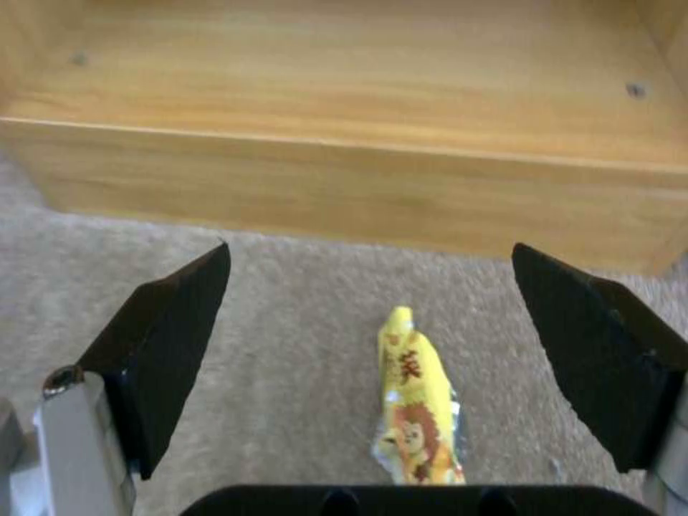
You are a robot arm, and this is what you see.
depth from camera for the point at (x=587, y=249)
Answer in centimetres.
33.3 cm
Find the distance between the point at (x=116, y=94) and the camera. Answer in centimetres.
33.5 cm
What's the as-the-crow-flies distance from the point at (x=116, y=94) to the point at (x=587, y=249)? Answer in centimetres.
46.9 cm
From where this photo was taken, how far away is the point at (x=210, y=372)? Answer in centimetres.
34.6 cm
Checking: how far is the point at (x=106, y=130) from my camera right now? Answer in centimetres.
32.6 cm
